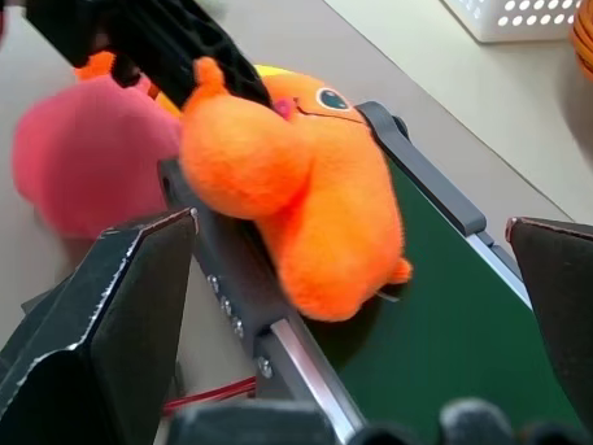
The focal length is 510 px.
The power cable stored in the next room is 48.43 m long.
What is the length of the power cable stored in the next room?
48.43 m
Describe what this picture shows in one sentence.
A bright orange plush toy rests at the edge of a small conveyor with black parts of a gripper around it, and a pink plush object lies on the pale surface beyond.
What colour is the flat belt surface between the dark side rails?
The flat belt surface is dark green.
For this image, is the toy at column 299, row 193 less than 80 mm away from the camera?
Nope.
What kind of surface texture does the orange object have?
Soft and fuzzy, like plush
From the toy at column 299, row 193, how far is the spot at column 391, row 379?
70 mm.
